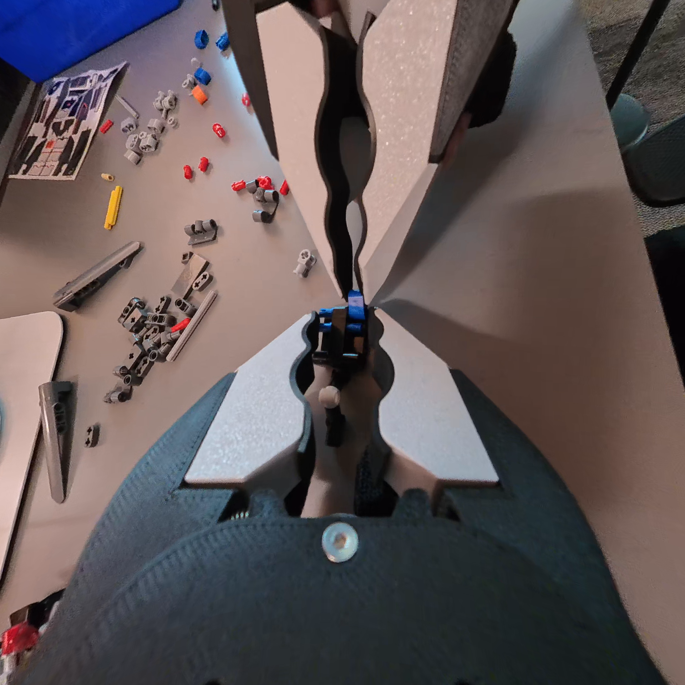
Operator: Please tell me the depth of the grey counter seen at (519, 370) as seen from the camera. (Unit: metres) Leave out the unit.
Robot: 0.126
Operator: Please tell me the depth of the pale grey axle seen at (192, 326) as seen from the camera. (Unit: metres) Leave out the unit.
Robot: 0.193
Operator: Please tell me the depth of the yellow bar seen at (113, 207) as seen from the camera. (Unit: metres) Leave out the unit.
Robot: 0.258
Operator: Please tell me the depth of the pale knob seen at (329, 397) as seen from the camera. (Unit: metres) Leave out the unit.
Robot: 0.133
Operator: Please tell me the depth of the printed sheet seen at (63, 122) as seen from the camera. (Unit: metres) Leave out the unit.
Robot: 0.342
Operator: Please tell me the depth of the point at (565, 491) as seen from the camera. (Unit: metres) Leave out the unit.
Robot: 0.061
